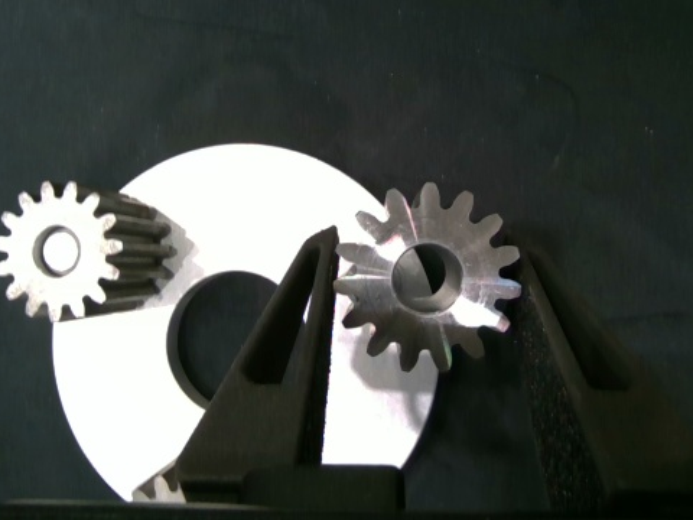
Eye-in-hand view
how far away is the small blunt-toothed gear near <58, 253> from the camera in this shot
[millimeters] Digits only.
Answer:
147
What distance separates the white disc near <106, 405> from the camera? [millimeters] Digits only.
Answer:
170
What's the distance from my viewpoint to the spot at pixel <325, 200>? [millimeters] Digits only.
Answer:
157
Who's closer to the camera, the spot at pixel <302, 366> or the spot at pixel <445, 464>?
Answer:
spot at pixel <302, 366>
